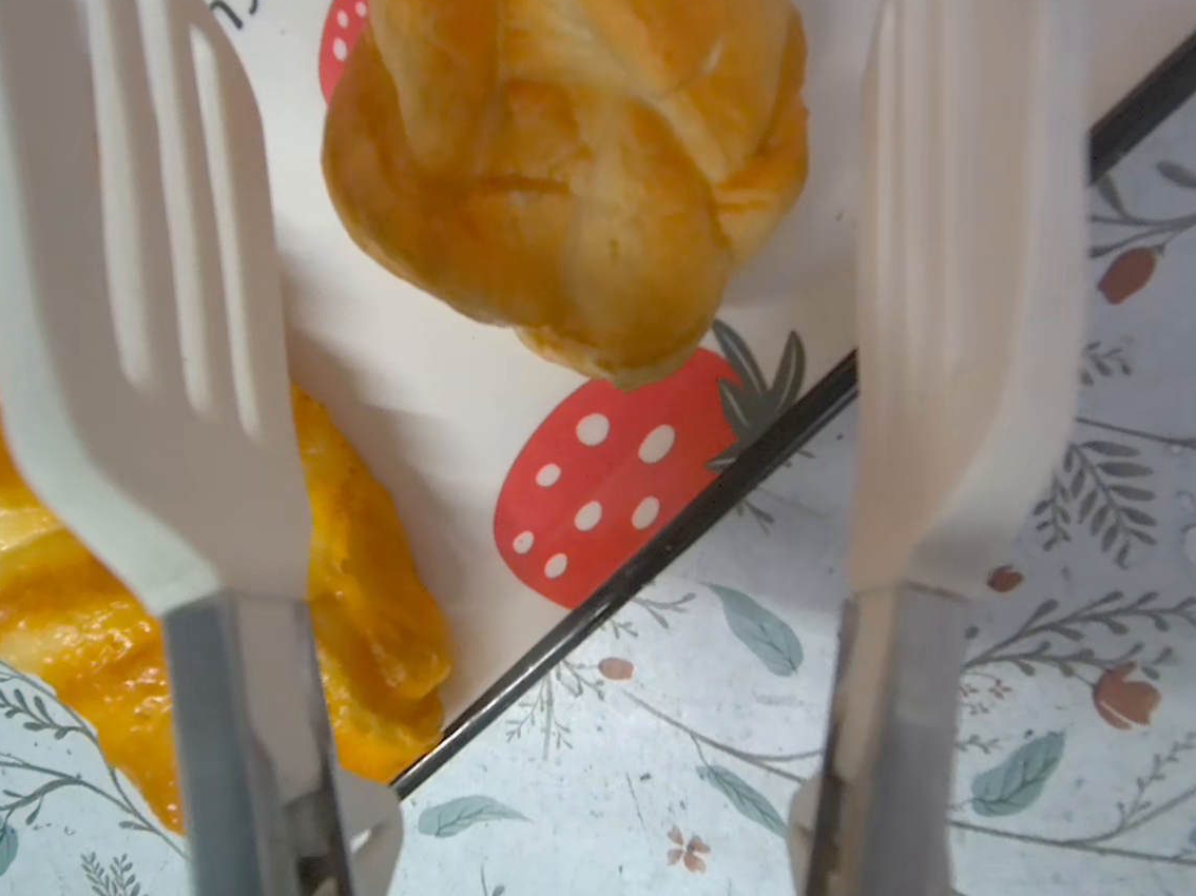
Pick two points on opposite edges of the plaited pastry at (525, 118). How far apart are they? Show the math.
Physical span ≈ 8.3 cm
Edge pixels: (327, 118), (805, 118)
Apparent span = 805 - 327 = 478 px
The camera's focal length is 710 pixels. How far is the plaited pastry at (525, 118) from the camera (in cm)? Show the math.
Distance from the camera = focal length * physical span / apparent span = 710 * 8.3 / 478 = 12.3 cm
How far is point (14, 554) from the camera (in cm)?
15.5
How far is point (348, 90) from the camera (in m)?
0.125
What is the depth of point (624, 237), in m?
0.118
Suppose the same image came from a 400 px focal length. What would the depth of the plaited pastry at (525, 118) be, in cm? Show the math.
Distance from the camera = focal length * physical span / apparent span = 400 * 8.3 / 478 = 6.9 cm
